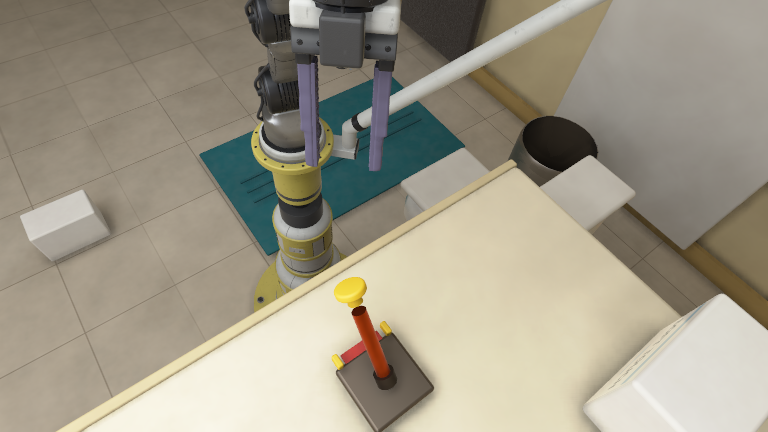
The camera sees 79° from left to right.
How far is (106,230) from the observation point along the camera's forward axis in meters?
1.798

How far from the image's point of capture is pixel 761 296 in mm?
1790

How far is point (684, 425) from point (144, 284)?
170.6 centimetres

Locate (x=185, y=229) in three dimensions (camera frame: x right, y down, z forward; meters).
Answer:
(-0.792, 0.054, 1.870)

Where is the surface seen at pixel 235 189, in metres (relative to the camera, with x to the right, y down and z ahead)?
(-0.627, -0.112, 1.978)

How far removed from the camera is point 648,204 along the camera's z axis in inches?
76.97

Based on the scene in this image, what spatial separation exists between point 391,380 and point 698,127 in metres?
1.554

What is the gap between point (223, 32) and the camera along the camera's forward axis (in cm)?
257.4

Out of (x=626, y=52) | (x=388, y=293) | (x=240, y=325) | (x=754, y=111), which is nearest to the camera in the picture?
(x=240, y=325)

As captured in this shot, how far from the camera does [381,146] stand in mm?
424

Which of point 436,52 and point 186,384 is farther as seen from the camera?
point 436,52

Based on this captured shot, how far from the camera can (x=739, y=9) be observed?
1384mm

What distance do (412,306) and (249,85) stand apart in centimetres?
190.4

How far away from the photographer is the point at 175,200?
1.943 meters

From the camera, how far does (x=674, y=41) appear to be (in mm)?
1572

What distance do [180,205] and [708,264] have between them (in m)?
2.160

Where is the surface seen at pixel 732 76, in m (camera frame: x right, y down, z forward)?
(1.102, -0.441, 1.481)

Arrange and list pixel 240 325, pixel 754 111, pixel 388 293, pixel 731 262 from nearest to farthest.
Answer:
pixel 240 325 → pixel 388 293 → pixel 754 111 → pixel 731 262

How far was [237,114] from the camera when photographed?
7.347 ft

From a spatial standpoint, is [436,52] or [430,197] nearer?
[430,197]

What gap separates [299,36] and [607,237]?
6.393 ft

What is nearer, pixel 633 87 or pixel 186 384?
pixel 186 384

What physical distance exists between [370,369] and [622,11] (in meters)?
1.611
